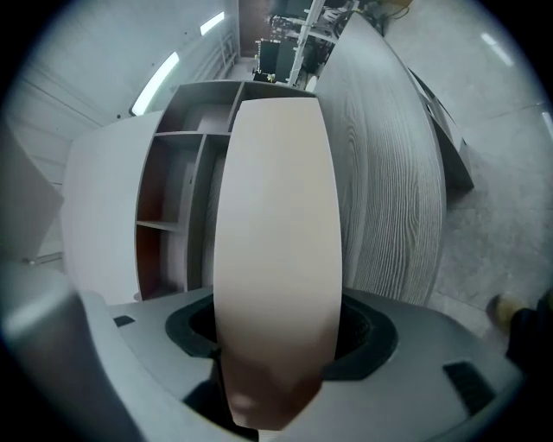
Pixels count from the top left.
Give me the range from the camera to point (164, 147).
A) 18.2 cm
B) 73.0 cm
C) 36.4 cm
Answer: C
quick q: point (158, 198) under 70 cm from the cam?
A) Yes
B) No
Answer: A
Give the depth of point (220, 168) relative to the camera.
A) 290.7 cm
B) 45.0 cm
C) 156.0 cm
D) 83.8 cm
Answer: B
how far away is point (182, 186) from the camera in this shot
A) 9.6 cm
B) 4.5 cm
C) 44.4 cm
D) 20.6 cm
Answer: C
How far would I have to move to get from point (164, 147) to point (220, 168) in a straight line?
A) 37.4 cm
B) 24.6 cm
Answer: B
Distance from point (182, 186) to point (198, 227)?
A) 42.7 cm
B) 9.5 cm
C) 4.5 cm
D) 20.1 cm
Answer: D
